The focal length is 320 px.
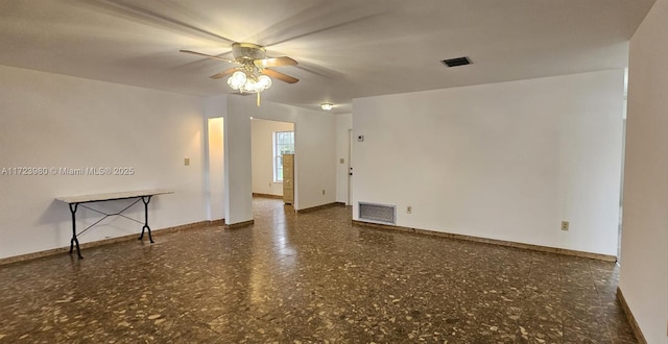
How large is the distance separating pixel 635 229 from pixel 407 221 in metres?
3.19

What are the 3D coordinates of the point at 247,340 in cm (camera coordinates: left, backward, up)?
(59, -224, -116)

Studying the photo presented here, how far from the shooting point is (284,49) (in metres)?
3.08

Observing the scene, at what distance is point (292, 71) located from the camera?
3902 mm

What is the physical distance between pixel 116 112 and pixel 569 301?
19.2ft

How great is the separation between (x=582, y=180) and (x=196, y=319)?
4547 mm

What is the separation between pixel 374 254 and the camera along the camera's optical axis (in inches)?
161

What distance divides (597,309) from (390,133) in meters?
3.52

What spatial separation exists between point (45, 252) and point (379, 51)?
4717 millimetres

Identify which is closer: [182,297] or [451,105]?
[182,297]

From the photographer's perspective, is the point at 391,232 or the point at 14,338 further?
the point at 391,232

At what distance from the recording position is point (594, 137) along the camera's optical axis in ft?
12.9

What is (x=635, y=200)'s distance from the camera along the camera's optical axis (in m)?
2.43

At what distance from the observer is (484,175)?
4676 mm

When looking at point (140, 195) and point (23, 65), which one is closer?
point (23, 65)

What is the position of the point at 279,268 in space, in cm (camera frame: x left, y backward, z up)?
(61, -363, -108)

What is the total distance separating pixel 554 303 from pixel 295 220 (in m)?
4.40

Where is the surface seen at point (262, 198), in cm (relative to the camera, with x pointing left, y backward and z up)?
(207, -938, -77)

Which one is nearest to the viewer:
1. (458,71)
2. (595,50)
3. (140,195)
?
(595,50)

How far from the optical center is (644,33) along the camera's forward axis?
239cm

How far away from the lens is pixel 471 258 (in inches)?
157

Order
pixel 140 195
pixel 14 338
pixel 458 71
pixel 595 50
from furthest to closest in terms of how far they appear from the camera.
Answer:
pixel 140 195, pixel 458 71, pixel 595 50, pixel 14 338

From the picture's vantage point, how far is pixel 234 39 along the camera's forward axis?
2801mm
